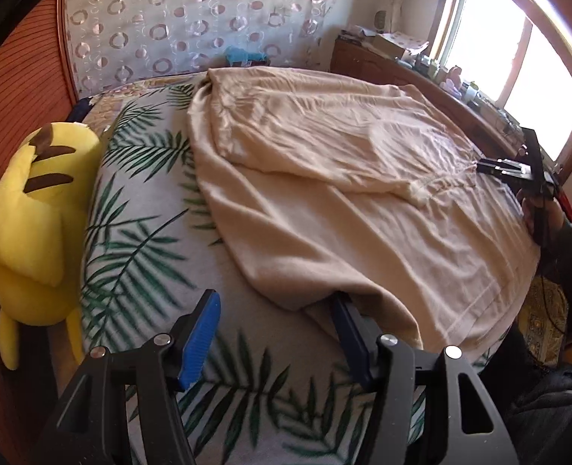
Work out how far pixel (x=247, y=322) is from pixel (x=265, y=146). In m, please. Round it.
Best guess: 0.13 metres.
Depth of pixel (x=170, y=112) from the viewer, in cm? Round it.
Depth: 21 centimetres.
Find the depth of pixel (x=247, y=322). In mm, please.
It's roughly 111 millimetres from the lens.
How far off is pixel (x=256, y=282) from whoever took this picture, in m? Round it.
Approximately 0.12 metres.
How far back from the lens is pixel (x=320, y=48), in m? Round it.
That's 1.55 metres.
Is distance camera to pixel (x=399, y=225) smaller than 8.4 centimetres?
no
